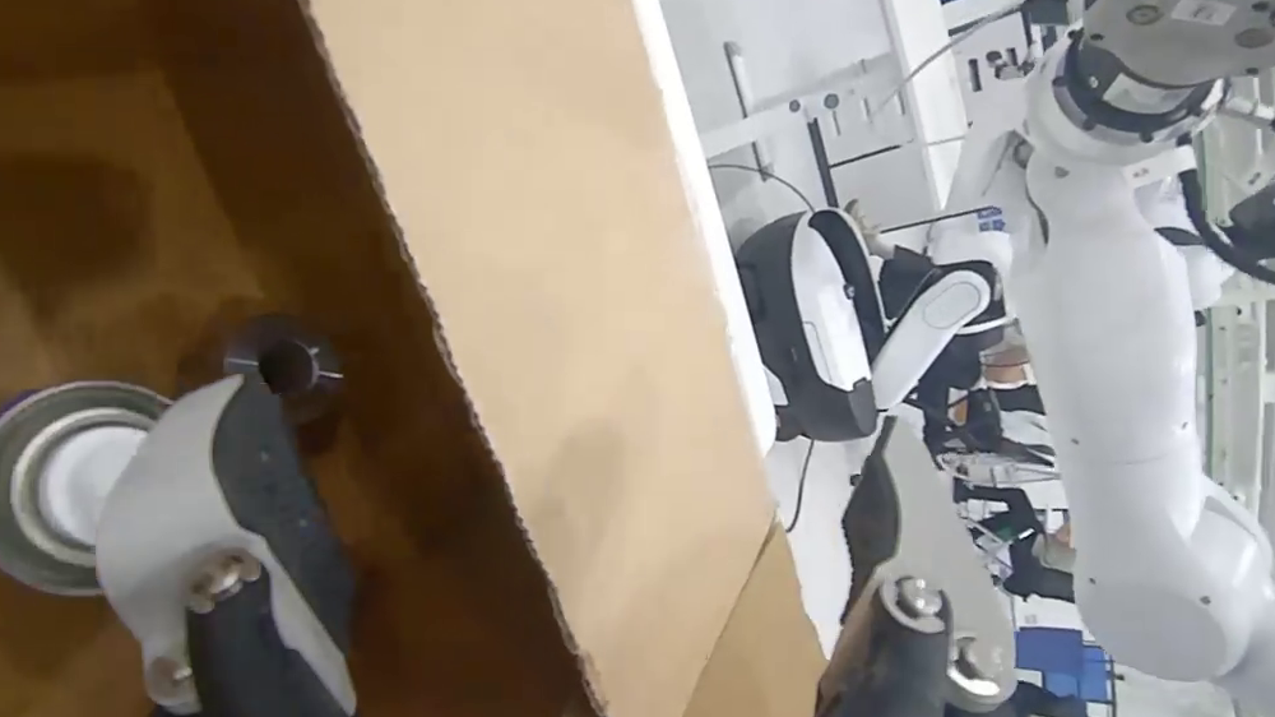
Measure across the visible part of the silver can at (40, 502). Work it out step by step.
Physical span ~ 3.9 cm
Edge pixels: (13, 578), (85, 382)
Apparent span = sqrt((85 - 13)**2 + (578 - 382)**2) = 209 px
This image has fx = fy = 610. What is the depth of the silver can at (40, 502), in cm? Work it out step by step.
Distance = focal length * physical span / apparent span = 610 * 3.9 / 209 = 11.4 cm
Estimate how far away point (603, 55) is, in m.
0.17
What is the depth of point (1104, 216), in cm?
30.5
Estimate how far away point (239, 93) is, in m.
0.23
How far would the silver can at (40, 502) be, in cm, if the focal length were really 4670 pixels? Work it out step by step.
Distance = focal length * physical span / apparent span = 4670 * 3.9 / 209 = 87.1 cm
